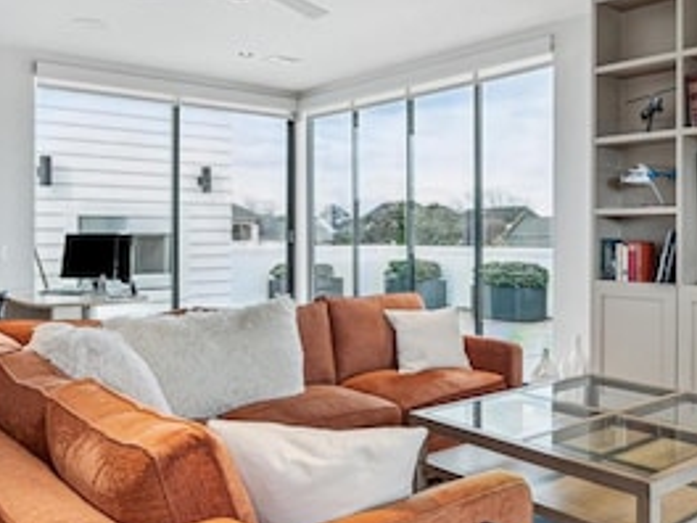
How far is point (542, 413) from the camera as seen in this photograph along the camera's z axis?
288cm

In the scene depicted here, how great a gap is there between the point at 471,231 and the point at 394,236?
1.01 metres

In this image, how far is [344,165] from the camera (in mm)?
7482

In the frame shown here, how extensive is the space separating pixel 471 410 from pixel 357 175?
4.56 metres

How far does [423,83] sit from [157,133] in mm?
2438

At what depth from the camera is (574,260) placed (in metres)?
5.09

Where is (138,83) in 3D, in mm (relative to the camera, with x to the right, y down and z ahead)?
(-1687, -1518, 7033)

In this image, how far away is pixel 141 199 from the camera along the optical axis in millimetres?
7174

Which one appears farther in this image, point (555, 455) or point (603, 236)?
point (603, 236)

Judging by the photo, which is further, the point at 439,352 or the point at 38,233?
the point at 38,233

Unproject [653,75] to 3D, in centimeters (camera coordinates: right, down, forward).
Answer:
(187, -115, 437)

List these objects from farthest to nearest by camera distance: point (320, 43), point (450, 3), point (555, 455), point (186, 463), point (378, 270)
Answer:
1. point (378, 270)
2. point (320, 43)
3. point (450, 3)
4. point (555, 455)
5. point (186, 463)

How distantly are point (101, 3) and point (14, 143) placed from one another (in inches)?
72.2

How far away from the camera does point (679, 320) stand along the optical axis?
3.92 metres

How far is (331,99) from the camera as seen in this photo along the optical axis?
24.4 ft

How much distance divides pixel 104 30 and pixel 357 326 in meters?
3.11

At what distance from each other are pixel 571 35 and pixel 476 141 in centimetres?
119

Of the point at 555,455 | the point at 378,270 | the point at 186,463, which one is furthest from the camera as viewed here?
the point at 378,270

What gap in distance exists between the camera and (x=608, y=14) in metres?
4.47

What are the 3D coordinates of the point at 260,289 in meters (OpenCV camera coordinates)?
(-0.79, 0.28, 7.93)

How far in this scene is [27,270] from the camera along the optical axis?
21.8 feet

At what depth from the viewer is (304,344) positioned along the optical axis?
399 cm

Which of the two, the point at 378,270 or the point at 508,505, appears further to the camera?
the point at 378,270
